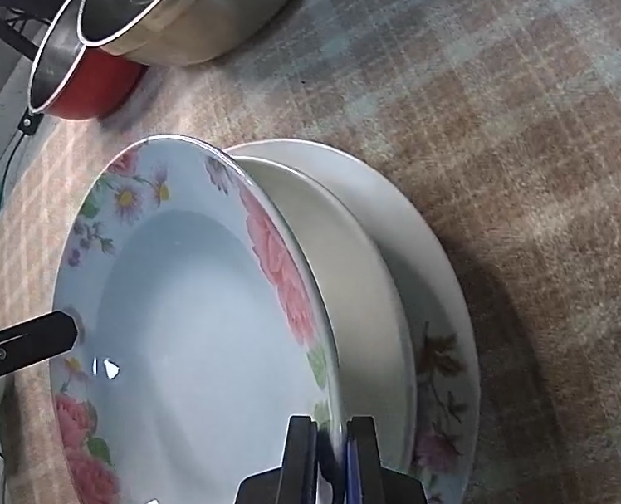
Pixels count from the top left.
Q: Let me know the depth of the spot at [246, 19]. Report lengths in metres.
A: ~0.222 m
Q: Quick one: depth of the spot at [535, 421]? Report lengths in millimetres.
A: ~149 mm
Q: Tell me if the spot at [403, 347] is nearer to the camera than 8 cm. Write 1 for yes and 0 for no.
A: 0
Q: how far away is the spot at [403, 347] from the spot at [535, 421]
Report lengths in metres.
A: ~0.057 m
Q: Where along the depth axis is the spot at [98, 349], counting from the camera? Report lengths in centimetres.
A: ~21.9 cm
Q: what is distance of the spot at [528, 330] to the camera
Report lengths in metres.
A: ~0.156 m
